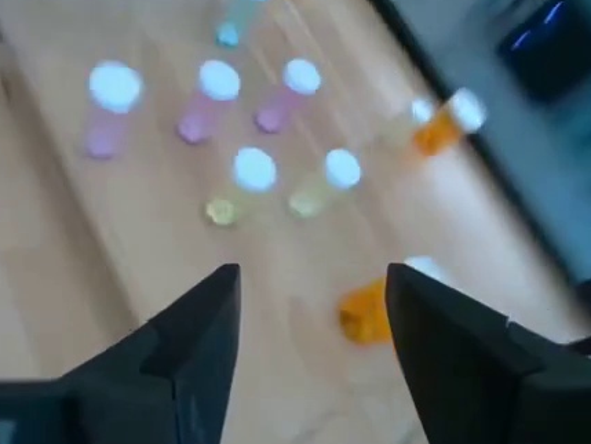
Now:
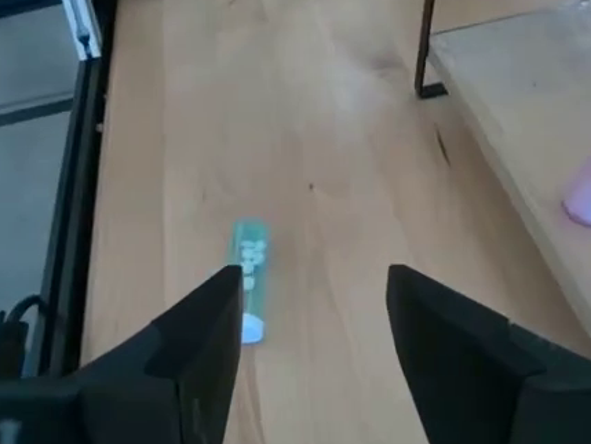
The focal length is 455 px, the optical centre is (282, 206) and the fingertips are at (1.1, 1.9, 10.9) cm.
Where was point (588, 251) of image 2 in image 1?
[97, 179]
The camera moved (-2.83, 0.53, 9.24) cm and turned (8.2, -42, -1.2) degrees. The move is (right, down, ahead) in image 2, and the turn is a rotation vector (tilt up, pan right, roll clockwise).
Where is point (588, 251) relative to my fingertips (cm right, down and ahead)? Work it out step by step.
Same point in image 1: (97, 179)
Lens distortion: small
Corrected for the turn = (97, 179) rotated by (-8.2, 42, 1.2) degrees = (447, 247)
Disparity in x = 447 - 588 = -141 px
Pixels from centre = 447 - 282 = 165 px
Depth = (focal length * move right - pixels from centre * move ahead) / disparity = (455 * (-2.83) - 165 * 9.24) / (-141) = (-1287.65 - 1524.6) / (-141) = -2812.25 / (-141) = 19.9 cm
Right of the camera ~ 13.6 cm
Down from the camera ~ 2.0 cm
Offset = (right, down, depth) - fingertips = (13.6, 2.0, 19.9) - (1.1, 1.9, 10.9) = (12.5, 0.1, 9.0) cm
Between the fingers? no
